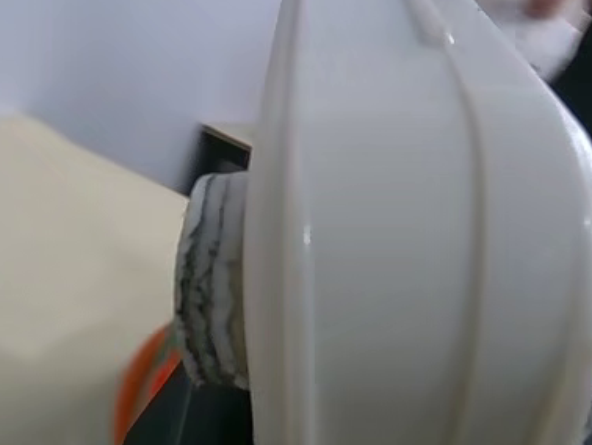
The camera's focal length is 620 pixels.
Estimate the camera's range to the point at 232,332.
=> 6.0 centimetres.
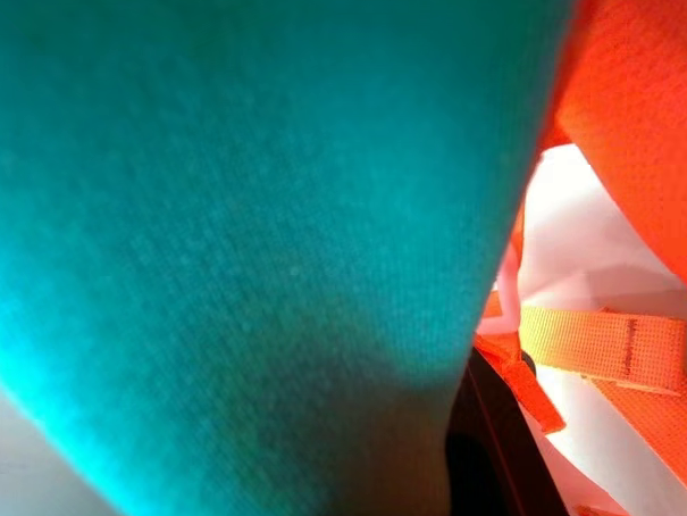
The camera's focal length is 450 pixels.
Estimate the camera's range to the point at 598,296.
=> 17.5 centimetres.
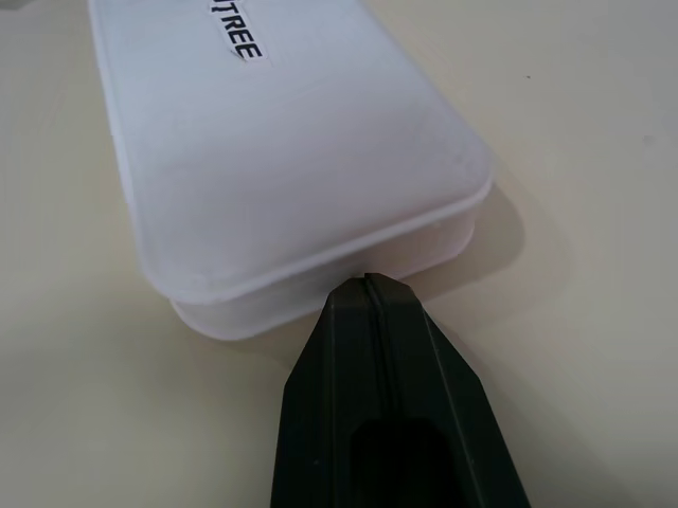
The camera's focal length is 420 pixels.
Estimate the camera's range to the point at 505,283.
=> 10.3 centimetres.
